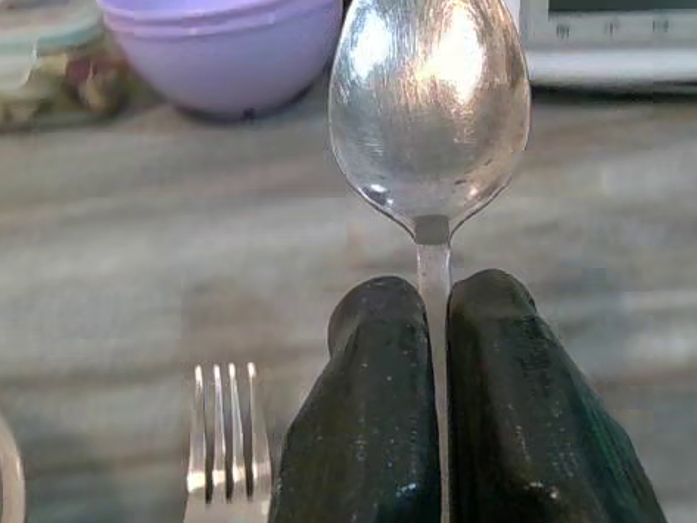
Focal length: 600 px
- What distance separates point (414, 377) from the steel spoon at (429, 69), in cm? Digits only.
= 7.6
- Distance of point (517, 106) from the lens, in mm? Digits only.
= 122
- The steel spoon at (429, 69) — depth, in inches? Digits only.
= 4.8
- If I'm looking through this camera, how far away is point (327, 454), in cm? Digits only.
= 6.2
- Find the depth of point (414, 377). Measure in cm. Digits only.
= 7.0
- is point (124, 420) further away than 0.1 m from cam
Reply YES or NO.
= YES.
